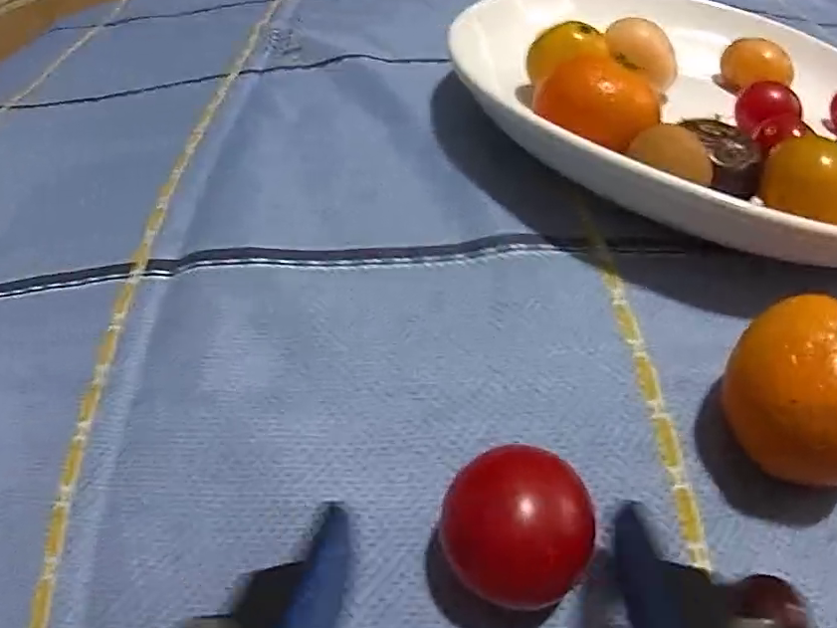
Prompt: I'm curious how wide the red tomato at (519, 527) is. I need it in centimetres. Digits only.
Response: 3.0

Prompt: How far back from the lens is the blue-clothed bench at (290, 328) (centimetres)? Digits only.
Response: 17.0

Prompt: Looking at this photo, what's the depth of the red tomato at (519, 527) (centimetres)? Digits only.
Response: 10.5

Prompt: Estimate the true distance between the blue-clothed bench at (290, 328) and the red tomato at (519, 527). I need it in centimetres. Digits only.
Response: 9.7

